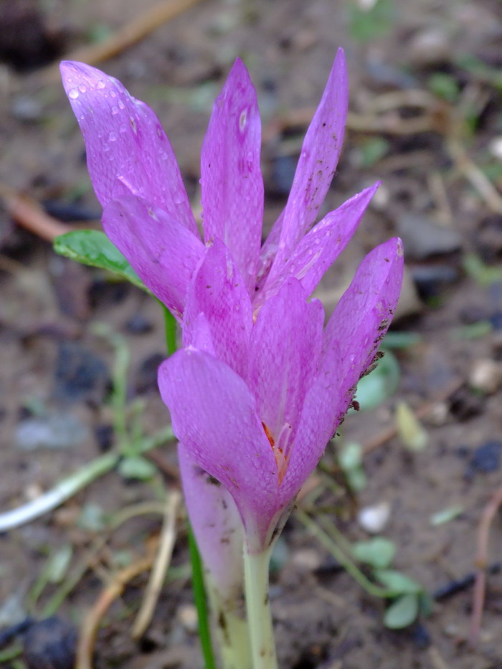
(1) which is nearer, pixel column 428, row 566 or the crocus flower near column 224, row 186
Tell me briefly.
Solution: the crocus flower near column 224, row 186
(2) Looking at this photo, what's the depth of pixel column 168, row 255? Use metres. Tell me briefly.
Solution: Approximately 0.20 meters.
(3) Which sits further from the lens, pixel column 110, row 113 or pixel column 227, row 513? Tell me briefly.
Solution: pixel column 227, row 513
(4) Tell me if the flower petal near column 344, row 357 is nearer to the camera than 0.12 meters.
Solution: nope
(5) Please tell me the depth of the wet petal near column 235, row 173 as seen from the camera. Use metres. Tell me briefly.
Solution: 0.21 meters, roughly.
